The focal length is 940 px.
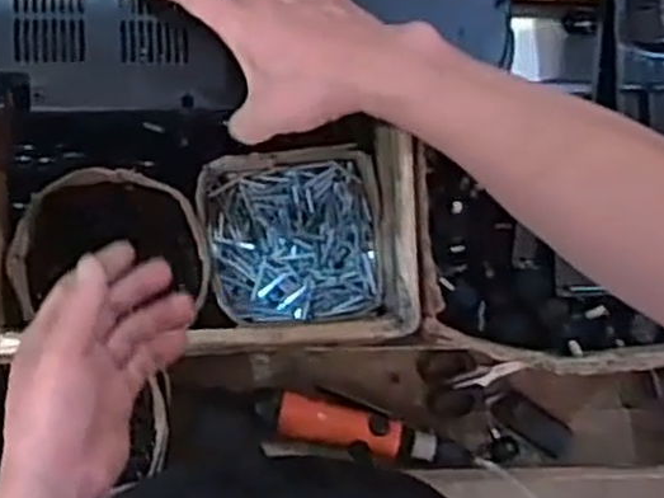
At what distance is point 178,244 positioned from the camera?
80.6 cm

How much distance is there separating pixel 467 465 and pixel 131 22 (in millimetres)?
523

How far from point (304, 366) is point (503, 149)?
0.434m

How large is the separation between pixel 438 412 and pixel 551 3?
40.4 centimetres

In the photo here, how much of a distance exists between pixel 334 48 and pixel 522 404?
0.510m

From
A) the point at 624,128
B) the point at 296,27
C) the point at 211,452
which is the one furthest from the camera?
the point at 211,452

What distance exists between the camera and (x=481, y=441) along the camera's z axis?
966 millimetres

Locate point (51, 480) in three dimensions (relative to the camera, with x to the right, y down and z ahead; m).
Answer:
(-0.161, 0.133, 0.539)

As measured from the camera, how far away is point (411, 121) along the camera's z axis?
22.41 inches

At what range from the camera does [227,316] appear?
80.4 cm

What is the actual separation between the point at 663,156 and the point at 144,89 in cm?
33.1

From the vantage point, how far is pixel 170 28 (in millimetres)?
638

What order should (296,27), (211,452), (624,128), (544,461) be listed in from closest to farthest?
(624,128), (296,27), (211,452), (544,461)

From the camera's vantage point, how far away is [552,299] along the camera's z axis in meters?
0.798

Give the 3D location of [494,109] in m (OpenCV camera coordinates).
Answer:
(0.092, -0.079, 0.540)

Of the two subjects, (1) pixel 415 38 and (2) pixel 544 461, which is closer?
(1) pixel 415 38

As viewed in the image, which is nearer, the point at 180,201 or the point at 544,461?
the point at 180,201

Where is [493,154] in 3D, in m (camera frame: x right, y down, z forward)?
(0.093, -0.055, 0.554)

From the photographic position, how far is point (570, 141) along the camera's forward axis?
1.750 feet

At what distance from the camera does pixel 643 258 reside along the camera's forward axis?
0.525m

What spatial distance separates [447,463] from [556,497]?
0.347 ft

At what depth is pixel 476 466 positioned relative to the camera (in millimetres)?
920

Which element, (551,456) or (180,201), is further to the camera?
(551,456)
